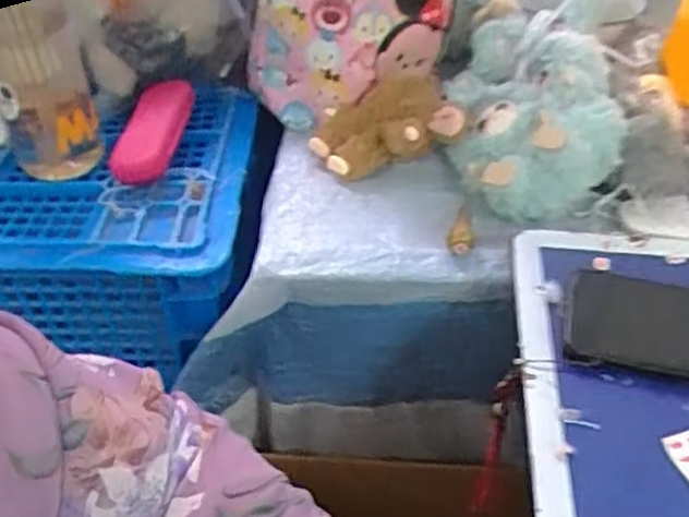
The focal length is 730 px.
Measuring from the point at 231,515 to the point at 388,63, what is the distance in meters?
0.436

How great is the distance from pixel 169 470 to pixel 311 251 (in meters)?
0.255

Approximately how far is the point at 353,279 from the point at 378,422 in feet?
0.522

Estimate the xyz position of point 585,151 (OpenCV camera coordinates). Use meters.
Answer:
(0.197, -0.087, 0.595)

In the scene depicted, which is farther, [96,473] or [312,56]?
[312,56]

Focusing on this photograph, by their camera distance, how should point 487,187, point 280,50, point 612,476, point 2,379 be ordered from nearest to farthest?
point 2,379, point 612,476, point 487,187, point 280,50

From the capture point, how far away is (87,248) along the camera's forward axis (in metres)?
0.573

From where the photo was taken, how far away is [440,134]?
635mm

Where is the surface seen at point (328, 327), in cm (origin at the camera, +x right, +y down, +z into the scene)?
(-1.3, 5.6, 58.7)

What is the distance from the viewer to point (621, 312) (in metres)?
0.486

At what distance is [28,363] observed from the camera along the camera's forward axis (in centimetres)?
31.3

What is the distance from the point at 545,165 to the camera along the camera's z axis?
1.868 feet

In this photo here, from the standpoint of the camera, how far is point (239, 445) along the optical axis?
0.376m

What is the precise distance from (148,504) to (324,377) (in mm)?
303

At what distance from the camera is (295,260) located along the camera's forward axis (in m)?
0.570

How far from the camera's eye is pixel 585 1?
2.271 ft

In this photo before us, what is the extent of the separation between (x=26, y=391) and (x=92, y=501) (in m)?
0.058

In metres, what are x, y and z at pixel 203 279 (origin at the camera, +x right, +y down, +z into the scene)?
(-0.113, 0.017, 0.584)

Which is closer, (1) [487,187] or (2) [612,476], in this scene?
(2) [612,476]

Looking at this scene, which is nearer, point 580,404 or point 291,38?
point 580,404

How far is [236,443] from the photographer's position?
1.233 ft

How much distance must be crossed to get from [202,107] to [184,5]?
0.105 meters

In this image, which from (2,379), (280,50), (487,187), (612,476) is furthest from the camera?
(280,50)
